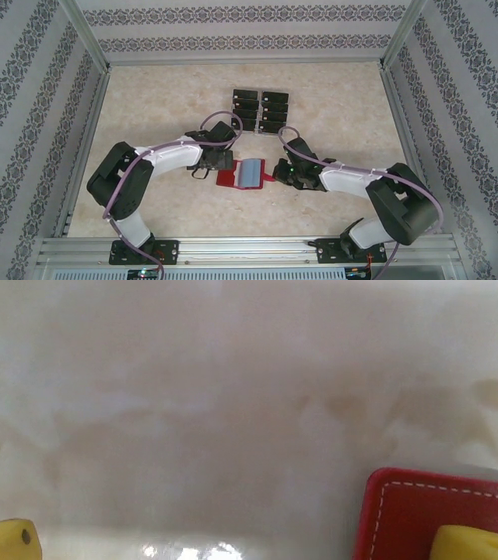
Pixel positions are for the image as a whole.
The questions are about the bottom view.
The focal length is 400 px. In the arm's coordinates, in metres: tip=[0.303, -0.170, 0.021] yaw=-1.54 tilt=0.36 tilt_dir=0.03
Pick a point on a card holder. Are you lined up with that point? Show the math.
Card holder: pixel (400, 556)
Spot straight below the gripper: (234, 525)
Gap right in the image ≈ 0.043 m
Gap up in the image ≈ -0.006 m
Image right, in the arm's axes = (cos(yaw), sin(yaw)) = (cos(-1.54), sin(-1.54)) = (0.031, -1.000)
Image up, in the arm's axes = (-sin(yaw), cos(yaw)) = (1.000, 0.031)
Move = gap right · image right + gap up · image up = 0.043 · (0.031, -1.000) + (-0.006) · (1.000, 0.031) = (-0.005, -0.043) m
New position = tip + move = (0.303, -0.170) + (-0.005, -0.043) = (0.298, -0.213) m
Distance to move = √((-0.005)² + (-0.043)²) = 0.043 m
Lined up (within 0.02 m)? 0.043 ≥ 0.02, so no
